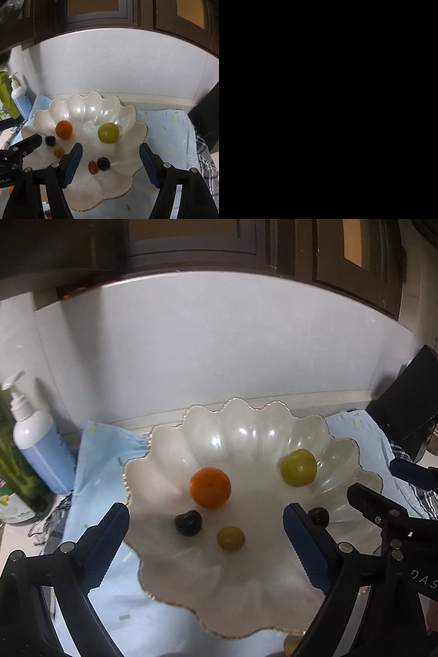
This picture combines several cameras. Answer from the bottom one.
How broad is the dark plum located at (189, 522)? (Unit: cm) No need to be exact. Number only.
3

Pick the farther one: the dark plum located at (189, 522) or the white scalloped bowl located at (242, 402).
white scalloped bowl

How far is it from the big yellow-green fruit located at (298, 467) over to the dark plum located at (189, 522)? (Unit: cm) No need to be exact. Number only.
14

